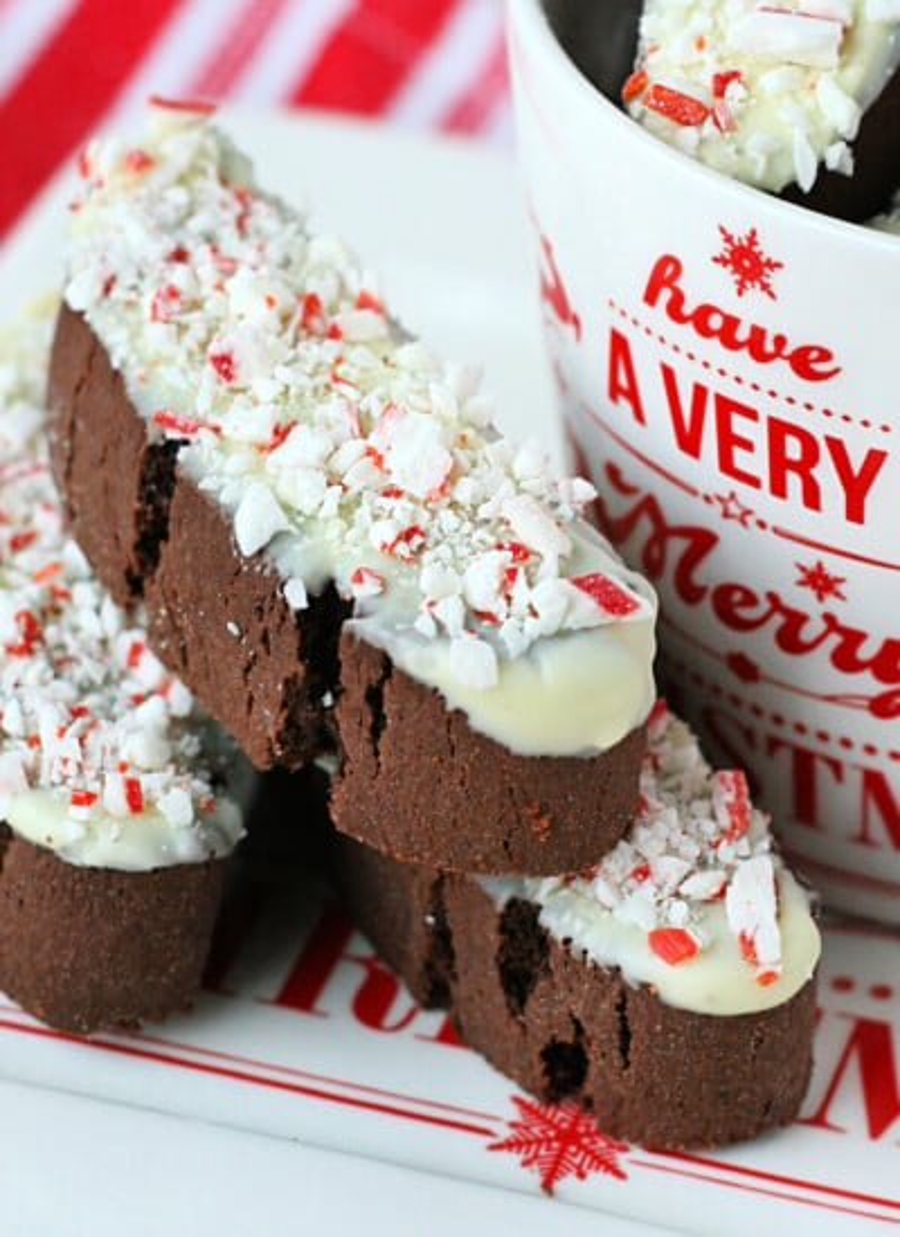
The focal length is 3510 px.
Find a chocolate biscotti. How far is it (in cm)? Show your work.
Position in the image: (340, 525)
Edge pixels: (84, 160), (590, 855)
Size in the image = √((590 − 84)² + (855 − 160)²) = 860 px
Actual size ≈ 9.3 cm
Depth = focal length × actual size / size in the image = 3510 × 9.3 / 860 = 38.0 cm
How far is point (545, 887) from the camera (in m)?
0.385
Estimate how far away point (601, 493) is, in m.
0.415
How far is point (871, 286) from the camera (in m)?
0.365
